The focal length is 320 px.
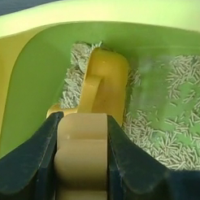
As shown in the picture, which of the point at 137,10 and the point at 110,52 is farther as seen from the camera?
the point at 110,52

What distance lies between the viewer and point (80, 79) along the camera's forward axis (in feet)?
1.06

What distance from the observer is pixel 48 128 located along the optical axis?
4.73 inches

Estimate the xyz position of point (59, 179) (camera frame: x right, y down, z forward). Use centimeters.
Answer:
(-1.2, 2.4, 10.0)

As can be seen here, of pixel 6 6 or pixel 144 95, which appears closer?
pixel 144 95

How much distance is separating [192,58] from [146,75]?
0.04m

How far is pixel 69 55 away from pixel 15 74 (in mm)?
57

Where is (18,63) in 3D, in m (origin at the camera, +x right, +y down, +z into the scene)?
(-0.075, -0.033, 0.289)

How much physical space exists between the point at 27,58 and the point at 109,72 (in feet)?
0.32

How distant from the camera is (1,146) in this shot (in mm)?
297

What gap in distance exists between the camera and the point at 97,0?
16.0 cm

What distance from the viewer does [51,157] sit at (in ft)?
0.33

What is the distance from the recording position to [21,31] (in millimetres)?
195

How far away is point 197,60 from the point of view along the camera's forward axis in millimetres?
264

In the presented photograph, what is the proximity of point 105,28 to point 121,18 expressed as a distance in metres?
0.11

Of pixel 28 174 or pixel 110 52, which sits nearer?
pixel 28 174

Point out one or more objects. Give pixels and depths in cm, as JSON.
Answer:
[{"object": "scoop handle", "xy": [82, 168], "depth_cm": 9.8}]

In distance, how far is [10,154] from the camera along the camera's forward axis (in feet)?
0.31
